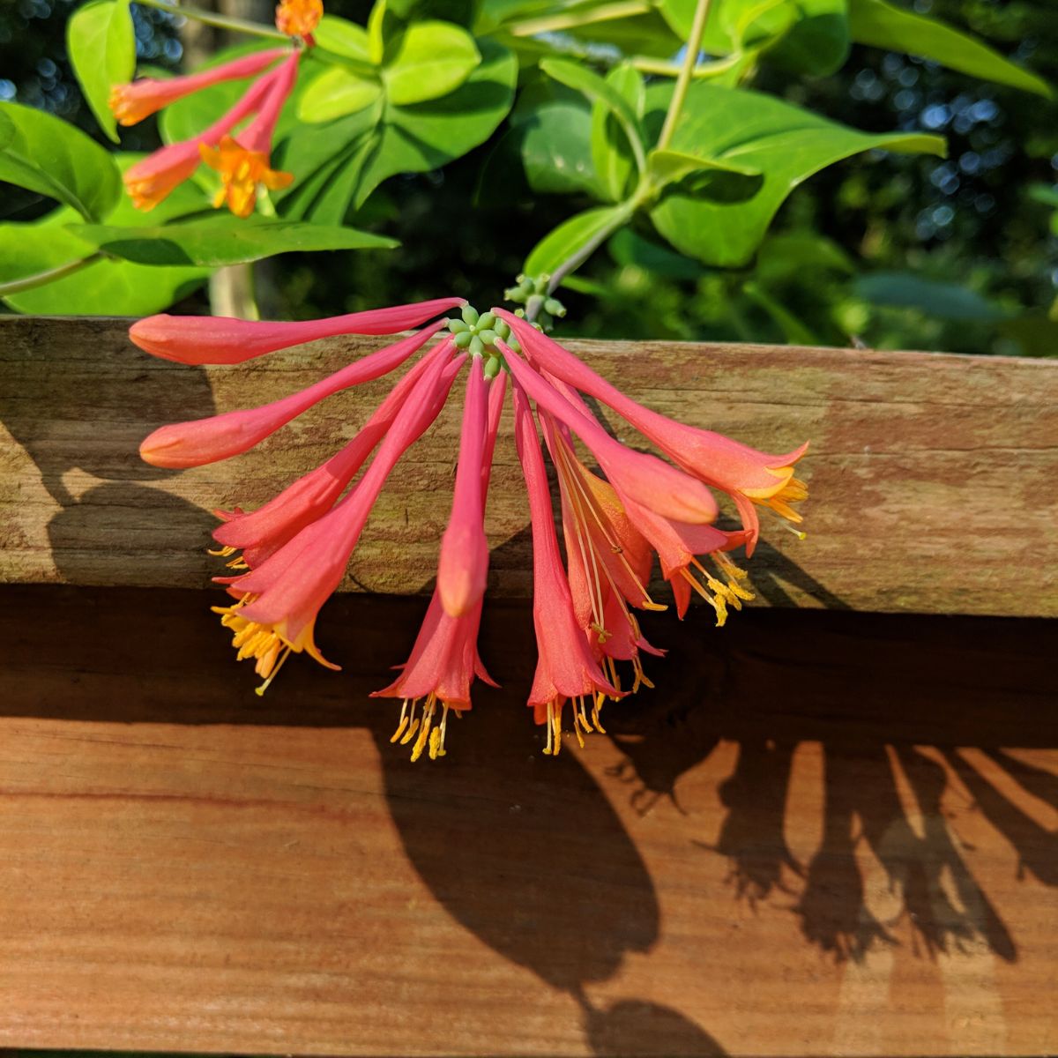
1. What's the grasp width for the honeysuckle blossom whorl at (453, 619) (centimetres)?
7.7 cm
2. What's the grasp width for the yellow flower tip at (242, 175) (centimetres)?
1.3 cm
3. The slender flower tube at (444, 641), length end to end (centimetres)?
5.0 cm
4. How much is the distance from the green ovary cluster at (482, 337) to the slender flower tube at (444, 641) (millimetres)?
39 mm
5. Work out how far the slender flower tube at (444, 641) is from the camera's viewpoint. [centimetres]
18.2 cm
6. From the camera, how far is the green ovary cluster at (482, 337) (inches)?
7.3 in
